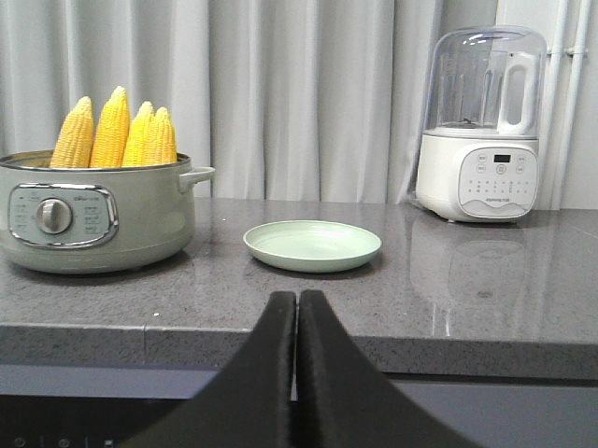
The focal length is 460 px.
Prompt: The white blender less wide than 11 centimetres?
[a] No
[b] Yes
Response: a

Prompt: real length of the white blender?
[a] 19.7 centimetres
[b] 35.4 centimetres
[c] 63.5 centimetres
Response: b

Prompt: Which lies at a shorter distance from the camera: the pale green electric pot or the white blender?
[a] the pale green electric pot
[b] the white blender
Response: a

